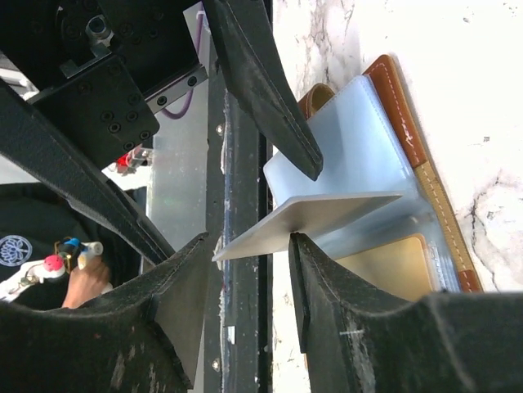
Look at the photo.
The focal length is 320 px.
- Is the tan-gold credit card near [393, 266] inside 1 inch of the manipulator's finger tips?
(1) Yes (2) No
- 2
